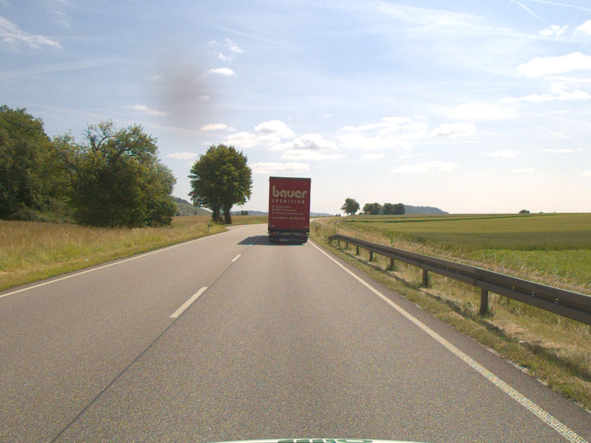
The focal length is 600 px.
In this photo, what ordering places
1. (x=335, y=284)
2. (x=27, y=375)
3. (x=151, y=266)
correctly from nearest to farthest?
(x=27, y=375), (x=335, y=284), (x=151, y=266)

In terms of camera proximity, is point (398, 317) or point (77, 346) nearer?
point (77, 346)

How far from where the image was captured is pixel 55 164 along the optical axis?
151 feet

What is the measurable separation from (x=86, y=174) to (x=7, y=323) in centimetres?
4152

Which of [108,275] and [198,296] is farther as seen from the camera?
[108,275]

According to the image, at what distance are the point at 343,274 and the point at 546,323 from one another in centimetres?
765

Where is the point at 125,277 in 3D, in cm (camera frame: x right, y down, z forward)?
(-439, 137, 1543)

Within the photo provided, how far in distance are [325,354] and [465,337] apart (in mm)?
2249

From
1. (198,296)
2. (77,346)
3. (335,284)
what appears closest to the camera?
(77,346)

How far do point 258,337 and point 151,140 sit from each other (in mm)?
41278

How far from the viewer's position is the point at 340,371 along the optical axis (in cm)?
603

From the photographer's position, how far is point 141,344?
7.20 meters

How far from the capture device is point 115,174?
44.4 metres

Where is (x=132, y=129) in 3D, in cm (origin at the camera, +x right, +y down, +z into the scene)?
(-1295, -697, 4717)

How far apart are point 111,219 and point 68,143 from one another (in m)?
6.55

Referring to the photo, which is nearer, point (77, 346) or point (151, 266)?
point (77, 346)

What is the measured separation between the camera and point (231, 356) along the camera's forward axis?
671cm

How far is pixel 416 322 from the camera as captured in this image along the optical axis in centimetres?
894

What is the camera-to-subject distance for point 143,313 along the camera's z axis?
9.58 metres

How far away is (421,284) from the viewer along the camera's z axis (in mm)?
13758

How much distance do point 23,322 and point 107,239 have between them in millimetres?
25060

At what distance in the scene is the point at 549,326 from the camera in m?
9.47

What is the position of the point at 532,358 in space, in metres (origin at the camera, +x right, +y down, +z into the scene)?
(2.62, 1.45, 6.62)
